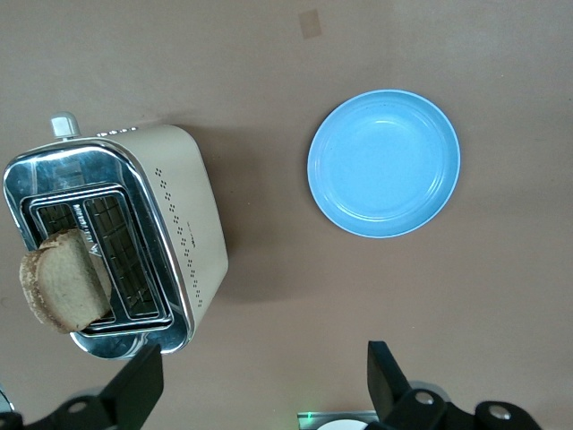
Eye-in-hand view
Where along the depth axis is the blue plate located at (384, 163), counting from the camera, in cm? 47.2 centimetres
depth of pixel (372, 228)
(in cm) 49.8 centimetres
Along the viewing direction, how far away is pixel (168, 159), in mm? 387 millimetres
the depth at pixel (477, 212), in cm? 49.4 centimetres
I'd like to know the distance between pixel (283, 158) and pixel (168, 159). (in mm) 164 millimetres
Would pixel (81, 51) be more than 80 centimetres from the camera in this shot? no
